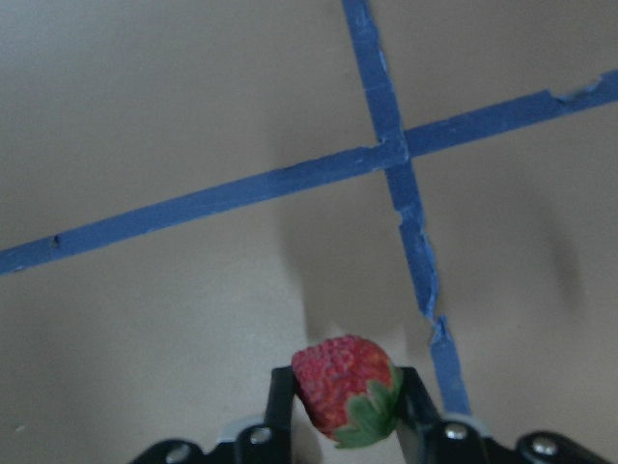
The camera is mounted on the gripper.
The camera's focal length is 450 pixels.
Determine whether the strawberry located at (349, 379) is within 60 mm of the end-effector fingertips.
yes
